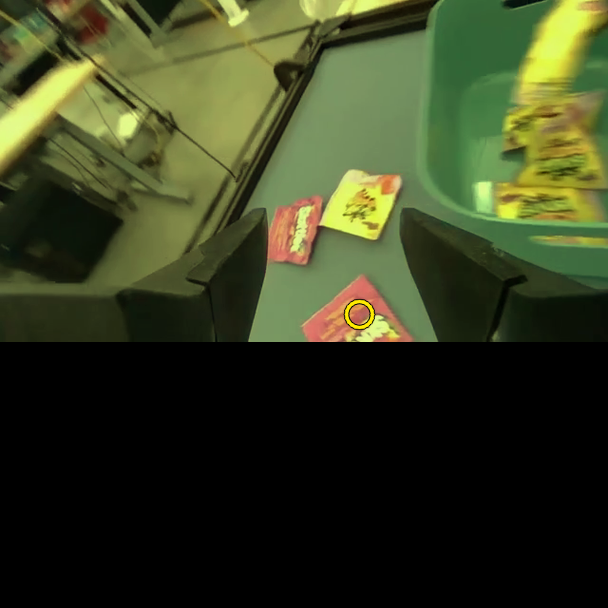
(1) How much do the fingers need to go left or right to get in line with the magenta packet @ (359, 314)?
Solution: right: 39 mm
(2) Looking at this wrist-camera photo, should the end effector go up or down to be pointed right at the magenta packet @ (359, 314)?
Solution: down
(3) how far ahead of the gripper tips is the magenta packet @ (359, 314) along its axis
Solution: 126 mm
